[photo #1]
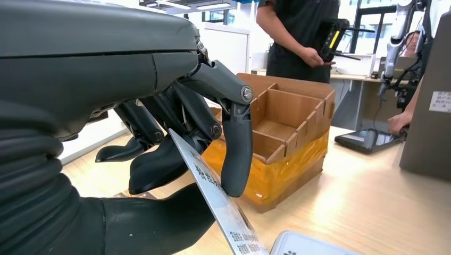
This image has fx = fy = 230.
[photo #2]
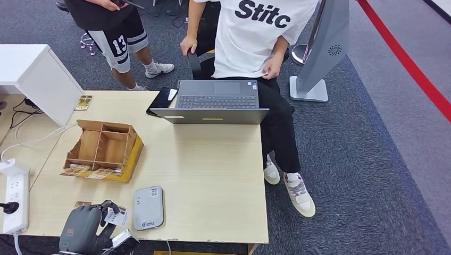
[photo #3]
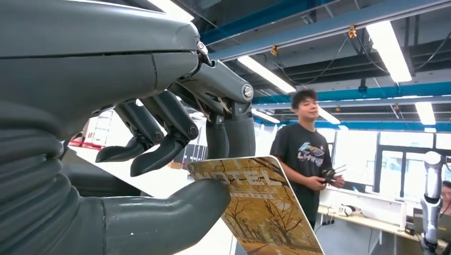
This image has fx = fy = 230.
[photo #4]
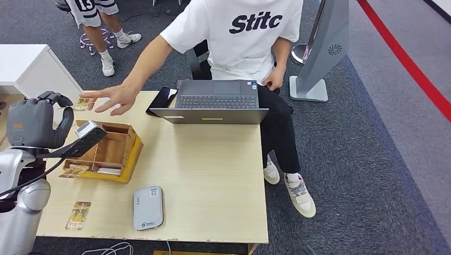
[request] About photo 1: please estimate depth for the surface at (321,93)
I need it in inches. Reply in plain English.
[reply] It's about 12.7 in away.
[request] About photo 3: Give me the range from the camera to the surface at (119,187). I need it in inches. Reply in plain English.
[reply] The depth is 25.4 in.
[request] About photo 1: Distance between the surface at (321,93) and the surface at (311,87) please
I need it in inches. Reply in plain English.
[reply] I get 0.7 in.
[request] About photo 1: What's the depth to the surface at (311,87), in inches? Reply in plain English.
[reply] The depth is 13.1 in.
